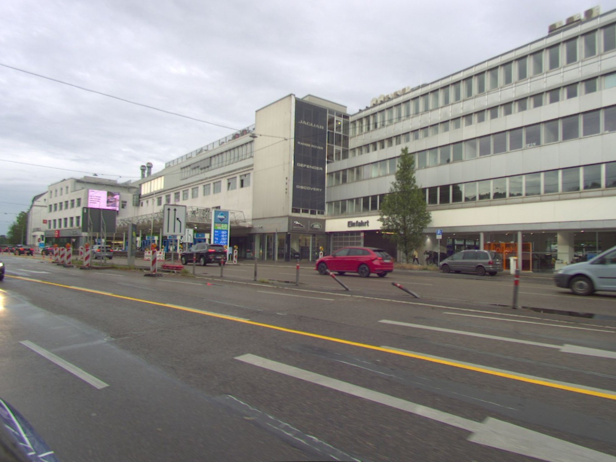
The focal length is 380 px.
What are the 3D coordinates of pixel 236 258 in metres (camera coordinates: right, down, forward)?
(-5.95, 2.21, 32.47)

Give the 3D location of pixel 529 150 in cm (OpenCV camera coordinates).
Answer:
(1625, -574, 2761)

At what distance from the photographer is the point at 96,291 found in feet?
40.5

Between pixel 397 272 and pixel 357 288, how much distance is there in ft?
14.0

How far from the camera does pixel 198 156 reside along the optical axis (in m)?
65.4

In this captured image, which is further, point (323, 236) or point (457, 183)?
point (323, 236)

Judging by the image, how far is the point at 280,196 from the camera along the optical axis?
4526 cm

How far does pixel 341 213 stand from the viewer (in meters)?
45.3

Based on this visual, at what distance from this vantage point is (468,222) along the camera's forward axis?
31.4 meters

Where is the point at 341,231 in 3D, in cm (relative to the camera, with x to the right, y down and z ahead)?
(387, 2, 4450)

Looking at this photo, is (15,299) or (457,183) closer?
(15,299)

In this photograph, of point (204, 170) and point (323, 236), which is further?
point (204, 170)

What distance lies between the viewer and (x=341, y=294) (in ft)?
37.6

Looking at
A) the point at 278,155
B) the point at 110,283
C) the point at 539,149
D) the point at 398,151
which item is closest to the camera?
the point at 110,283

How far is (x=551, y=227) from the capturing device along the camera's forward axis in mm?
26179

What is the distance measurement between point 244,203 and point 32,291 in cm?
4069

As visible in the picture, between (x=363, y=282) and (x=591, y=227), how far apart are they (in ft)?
59.4

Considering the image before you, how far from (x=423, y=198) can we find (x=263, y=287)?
2220 cm

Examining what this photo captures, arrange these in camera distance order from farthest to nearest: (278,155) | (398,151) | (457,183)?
(278,155) → (398,151) → (457,183)

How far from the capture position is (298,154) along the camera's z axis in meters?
45.0

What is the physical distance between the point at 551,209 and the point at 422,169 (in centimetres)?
1201

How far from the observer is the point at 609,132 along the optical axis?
2397cm

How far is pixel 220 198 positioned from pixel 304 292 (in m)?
48.5
